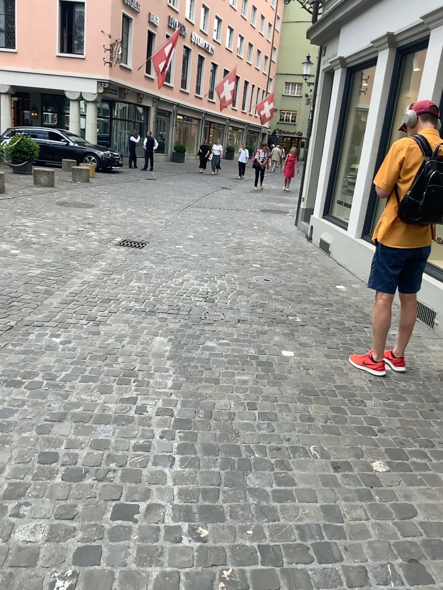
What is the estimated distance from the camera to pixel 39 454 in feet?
7.00

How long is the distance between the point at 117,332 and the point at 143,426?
50.8 inches

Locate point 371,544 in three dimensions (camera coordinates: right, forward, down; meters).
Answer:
(0.55, 1.79, 0.93)

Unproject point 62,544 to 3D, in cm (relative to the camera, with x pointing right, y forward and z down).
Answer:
(-54, 168, 87)

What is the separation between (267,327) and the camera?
391cm

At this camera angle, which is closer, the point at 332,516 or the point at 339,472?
the point at 332,516

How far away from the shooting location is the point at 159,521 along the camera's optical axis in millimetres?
1825

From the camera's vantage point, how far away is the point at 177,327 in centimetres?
379

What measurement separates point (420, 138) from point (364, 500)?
2016 mm

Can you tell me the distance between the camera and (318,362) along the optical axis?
3.33 m

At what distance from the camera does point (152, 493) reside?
6.46 ft

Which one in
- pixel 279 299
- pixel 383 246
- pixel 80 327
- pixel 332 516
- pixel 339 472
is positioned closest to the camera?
pixel 332 516

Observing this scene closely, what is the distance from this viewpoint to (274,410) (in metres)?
2.67

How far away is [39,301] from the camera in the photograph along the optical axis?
13.4 ft

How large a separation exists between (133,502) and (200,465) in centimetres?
36

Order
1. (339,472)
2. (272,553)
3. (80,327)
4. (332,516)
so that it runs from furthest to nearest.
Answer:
(80,327) > (339,472) > (332,516) > (272,553)

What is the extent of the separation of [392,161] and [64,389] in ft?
7.56

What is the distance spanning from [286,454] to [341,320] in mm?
2113

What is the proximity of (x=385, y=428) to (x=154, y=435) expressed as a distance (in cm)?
119

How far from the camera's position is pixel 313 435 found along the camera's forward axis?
96.4 inches

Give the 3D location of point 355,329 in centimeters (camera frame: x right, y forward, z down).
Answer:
(110, 403, 34)
